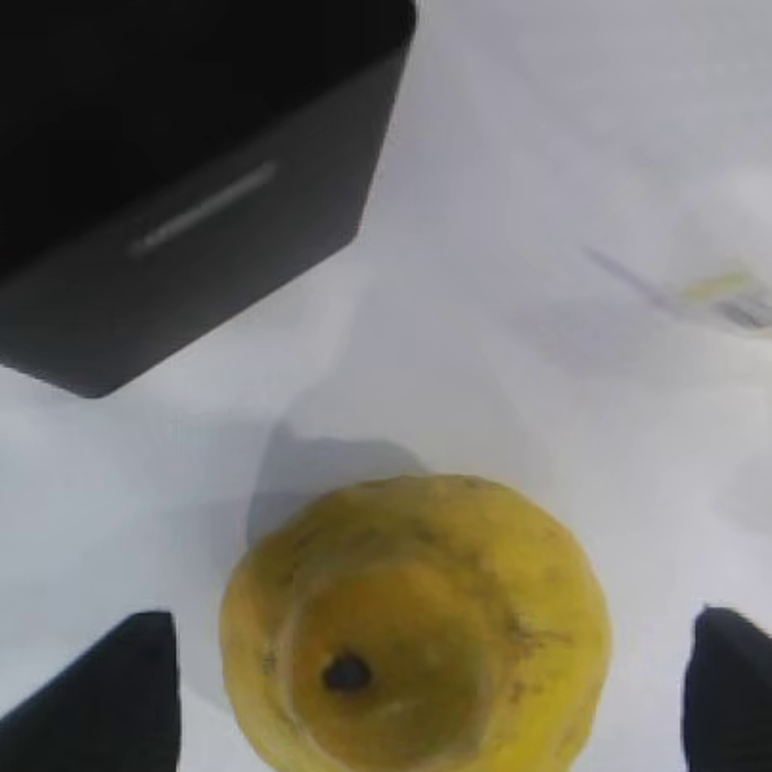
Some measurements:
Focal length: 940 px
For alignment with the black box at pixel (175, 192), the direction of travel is left.
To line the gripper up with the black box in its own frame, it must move 5.8 centimeters up.
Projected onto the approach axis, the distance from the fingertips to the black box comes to 1.9 centimeters.
